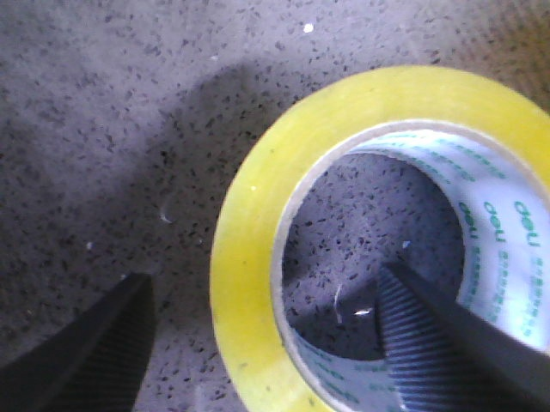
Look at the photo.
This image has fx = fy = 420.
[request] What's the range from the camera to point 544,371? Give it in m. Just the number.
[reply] 0.066
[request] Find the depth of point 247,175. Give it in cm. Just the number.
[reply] 10.5
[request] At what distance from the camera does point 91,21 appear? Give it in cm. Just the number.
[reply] 15.1
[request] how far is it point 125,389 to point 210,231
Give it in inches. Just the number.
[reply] 2.6
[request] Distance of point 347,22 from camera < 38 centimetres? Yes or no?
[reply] Yes
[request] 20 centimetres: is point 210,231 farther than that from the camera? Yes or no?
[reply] No
